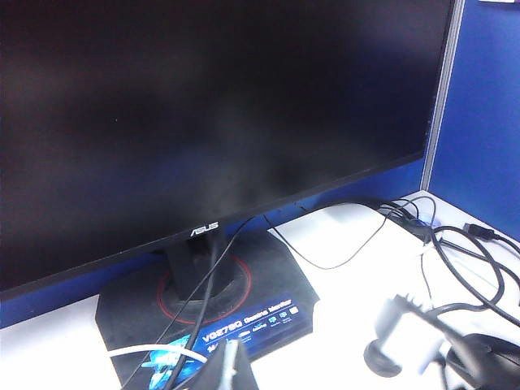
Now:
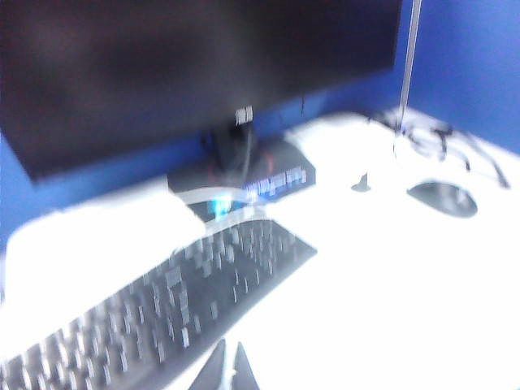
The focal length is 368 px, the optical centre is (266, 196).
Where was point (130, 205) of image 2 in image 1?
[33, 349]
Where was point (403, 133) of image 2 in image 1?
[431, 239]
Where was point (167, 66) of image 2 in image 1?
[68, 169]
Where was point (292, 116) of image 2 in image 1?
[282, 208]
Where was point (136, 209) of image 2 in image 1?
[39, 358]
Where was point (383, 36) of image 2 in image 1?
[408, 120]
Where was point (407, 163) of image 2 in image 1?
[445, 298]
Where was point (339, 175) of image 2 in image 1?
[346, 314]
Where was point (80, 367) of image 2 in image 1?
out of view
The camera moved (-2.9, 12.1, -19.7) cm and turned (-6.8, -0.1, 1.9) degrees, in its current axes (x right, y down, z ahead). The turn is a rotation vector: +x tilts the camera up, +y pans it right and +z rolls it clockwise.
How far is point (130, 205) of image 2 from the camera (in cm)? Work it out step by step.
In image 1: (33, 349)
Lens distortion: small
Corrected for the turn = (33, 349) rotated by (6.8, 0.1, -1.9) degrees = (48, 307)
Shift in y = 307 − 205 = 102 px
Pixels from centre = 307 − 196 = 111 px
Depth = (focal length × move down − pixels from centre × move ahead) / shift = (368 × 12.1 − 111 × (-19.7)) / 102 = (4452.8 − (-2186.7)) / 102 = 6639.5 / 102 = 65.1 cm
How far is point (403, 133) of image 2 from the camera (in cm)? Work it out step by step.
In image 1: (431, 239)
Lens distortion: small
Corrected for the turn = (431, 239) rotated by (6.8, 0.1, -1.9) degrees = (431, 190)
Shift in y = 190 − 133 = 57 px
Pixels from centre = 190 − 196 = -6 px
Depth = (focal length × move down − pixels from centre × move ahead) / shift = (368 × 12.1 − (-6) × (-19.7)) / 57 = (4452.8 − 118.2) / 57 = 4334.6 / 57 = 76.0 cm
